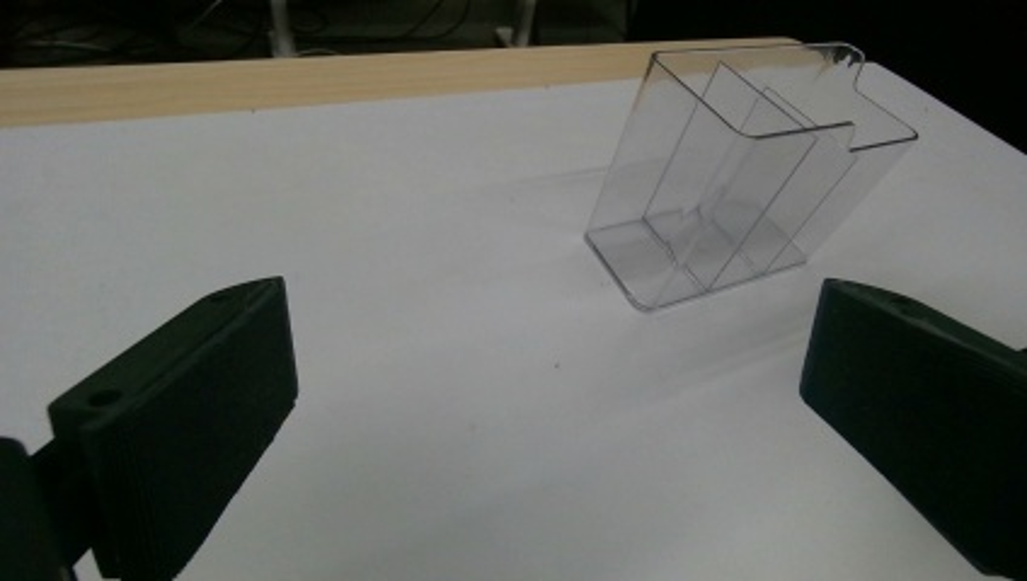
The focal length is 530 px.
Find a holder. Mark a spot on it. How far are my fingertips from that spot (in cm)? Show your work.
Where the fingertips would meet: pixel (558, 325), depth ≈ 11.4 cm
Holder: pixel (756, 148), depth ≈ 18.8 cm
Ahead = object depth - fingertip depth = 18.8 - 11.4 = 7.4 cm
Right of the fingertips ≈ 7.8 cm
Down from the fingertips ≈ -5.9 cm
Straight-line distance = sqrt(ahead^2 + right^2 + down^2) = sqrt(7.4^2 + 7.8^2 + (-5.9)^2) = 12.3 cm
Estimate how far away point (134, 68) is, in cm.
34.8
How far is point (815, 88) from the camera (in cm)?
26.8
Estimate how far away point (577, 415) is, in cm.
21.5
